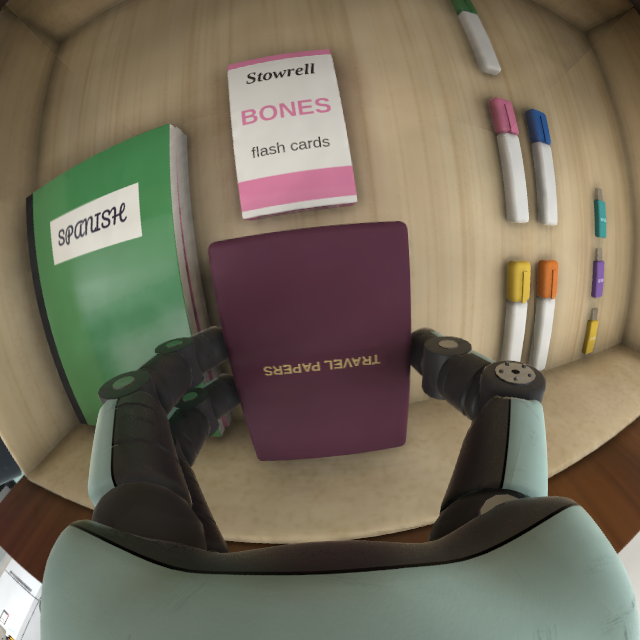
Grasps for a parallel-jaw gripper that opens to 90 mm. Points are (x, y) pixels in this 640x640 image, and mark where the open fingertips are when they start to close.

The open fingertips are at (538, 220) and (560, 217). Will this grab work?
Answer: No

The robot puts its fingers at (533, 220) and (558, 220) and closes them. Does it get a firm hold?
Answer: No

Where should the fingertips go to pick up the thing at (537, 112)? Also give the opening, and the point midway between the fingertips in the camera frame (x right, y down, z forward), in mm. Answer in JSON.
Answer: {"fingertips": [[519, 144], [555, 155]], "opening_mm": 54, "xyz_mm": [204, -159, 161]}

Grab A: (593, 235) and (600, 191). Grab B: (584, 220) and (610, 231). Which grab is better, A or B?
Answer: B

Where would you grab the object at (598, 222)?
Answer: [[585, 204], [609, 224]]

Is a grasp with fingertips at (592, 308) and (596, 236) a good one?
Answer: No

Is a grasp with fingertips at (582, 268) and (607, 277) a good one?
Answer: Yes

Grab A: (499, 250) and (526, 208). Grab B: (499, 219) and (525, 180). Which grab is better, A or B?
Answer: B

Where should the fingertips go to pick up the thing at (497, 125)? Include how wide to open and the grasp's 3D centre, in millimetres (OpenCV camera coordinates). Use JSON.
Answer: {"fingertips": [[490, 155], [524, 162]], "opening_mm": 41, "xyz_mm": [161, -138, 166]}

